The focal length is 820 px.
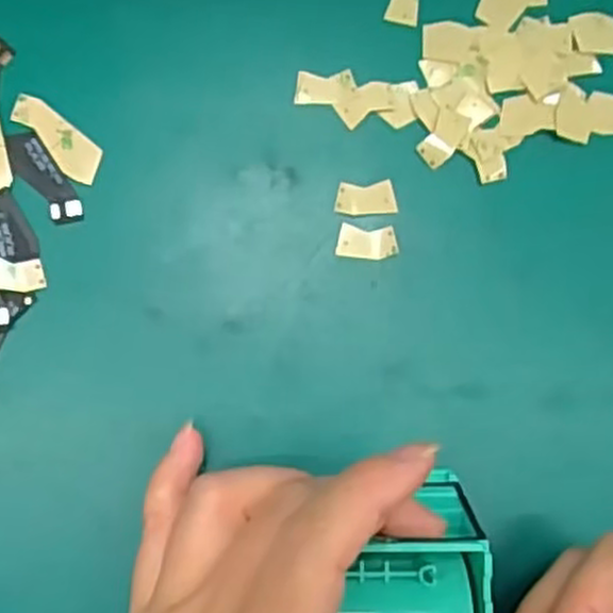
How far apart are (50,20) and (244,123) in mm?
77

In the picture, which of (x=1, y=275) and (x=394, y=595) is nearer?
(x=394, y=595)

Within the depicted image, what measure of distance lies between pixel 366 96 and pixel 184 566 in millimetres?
167

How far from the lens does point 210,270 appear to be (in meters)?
0.278

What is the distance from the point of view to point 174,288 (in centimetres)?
27.6

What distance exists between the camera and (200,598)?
211 mm

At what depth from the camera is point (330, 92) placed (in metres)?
0.286

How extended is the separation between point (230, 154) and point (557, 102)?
0.113 m

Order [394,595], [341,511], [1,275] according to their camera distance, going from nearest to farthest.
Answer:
[341,511]
[394,595]
[1,275]

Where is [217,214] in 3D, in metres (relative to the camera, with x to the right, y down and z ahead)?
(-0.030, -0.031, 0.281)

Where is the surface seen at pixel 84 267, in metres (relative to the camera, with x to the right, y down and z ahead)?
(-0.075, -0.013, 0.276)

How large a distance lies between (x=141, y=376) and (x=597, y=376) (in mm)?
153

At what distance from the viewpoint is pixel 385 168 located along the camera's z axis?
0.285 meters

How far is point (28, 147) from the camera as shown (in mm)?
280

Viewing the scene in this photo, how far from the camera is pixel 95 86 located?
286mm

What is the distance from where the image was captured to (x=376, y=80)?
28.9 centimetres

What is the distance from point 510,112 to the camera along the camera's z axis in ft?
0.944

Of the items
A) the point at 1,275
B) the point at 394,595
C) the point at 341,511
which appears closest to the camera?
the point at 341,511

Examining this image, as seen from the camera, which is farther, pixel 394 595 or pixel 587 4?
pixel 587 4

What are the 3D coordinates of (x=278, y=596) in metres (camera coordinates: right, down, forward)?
(-0.007, 0.071, 0.197)

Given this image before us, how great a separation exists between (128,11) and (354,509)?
193 mm

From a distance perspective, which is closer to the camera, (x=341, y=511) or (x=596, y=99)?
(x=341, y=511)

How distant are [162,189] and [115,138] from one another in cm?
2.4
